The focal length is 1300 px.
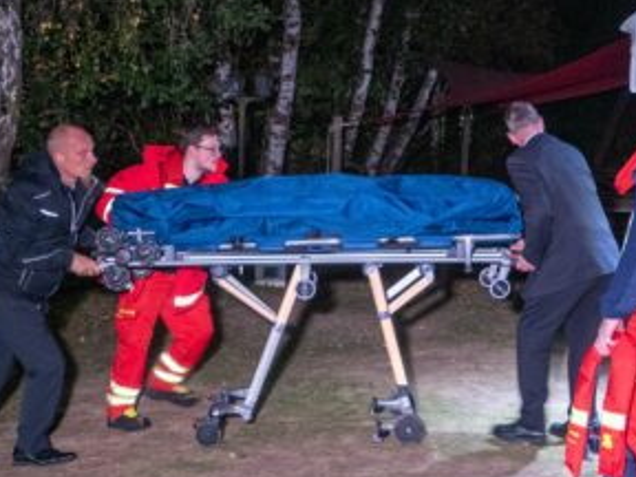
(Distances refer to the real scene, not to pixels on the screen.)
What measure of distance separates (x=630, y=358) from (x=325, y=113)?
458 inches

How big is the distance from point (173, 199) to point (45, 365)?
106cm

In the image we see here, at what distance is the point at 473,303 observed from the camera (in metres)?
11.8

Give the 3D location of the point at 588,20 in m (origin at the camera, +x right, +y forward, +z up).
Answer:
(5.26, 25.02, 4.25)

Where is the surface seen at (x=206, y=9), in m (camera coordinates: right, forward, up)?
(-0.96, 11.55, 1.99)

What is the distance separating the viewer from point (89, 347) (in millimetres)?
10023

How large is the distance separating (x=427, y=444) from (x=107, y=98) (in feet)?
23.9

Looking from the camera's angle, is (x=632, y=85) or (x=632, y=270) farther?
(x=632, y=85)

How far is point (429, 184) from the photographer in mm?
6743

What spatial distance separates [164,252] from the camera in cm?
656

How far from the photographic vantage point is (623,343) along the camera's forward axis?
15.8ft

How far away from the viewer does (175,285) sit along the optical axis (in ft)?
25.2

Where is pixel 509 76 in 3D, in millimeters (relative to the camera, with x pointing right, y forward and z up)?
(2209, 14981, 1885)

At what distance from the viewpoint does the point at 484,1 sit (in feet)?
52.2

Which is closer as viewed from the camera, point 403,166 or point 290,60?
point 290,60

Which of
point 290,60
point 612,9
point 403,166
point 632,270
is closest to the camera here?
point 632,270

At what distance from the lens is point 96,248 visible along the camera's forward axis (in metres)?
6.90

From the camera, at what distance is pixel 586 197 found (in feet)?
22.2

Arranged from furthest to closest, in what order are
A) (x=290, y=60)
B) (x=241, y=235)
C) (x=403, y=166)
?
(x=403, y=166) > (x=290, y=60) > (x=241, y=235)

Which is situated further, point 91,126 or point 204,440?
point 91,126

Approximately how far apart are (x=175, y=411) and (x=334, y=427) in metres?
1.05

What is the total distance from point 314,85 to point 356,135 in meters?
1.28

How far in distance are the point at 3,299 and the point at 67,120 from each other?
17.9ft
